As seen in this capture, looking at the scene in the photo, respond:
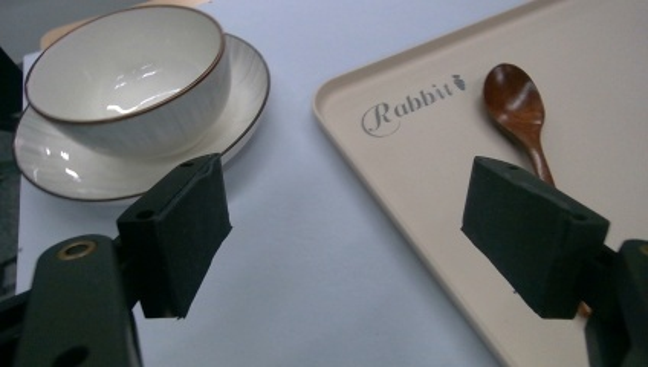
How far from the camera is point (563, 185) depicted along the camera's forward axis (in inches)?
8.34

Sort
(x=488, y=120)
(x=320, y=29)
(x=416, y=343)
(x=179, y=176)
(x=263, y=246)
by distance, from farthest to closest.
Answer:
(x=320, y=29), (x=488, y=120), (x=263, y=246), (x=416, y=343), (x=179, y=176)

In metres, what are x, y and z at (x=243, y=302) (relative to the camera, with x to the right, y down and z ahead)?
(-0.044, 0.065, 0.181)

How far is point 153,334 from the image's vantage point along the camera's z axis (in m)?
0.174

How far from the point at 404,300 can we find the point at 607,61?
279 millimetres

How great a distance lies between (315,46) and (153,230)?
292 mm

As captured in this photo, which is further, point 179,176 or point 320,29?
point 320,29

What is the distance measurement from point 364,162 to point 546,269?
0.159 metres

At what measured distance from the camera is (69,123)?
170 mm

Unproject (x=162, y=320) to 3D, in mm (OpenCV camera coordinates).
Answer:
(-87, 74, 178)

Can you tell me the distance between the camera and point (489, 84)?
24.9 centimetres

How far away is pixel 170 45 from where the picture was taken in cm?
23.7

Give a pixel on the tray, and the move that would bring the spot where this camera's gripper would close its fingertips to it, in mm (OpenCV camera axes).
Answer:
(427,176), offset (64, 0, 114)

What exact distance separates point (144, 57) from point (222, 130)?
75 millimetres

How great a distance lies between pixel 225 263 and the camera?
196 millimetres

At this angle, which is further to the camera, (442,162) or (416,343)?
(442,162)

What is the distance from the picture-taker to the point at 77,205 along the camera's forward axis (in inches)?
8.85

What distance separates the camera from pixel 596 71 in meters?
0.274
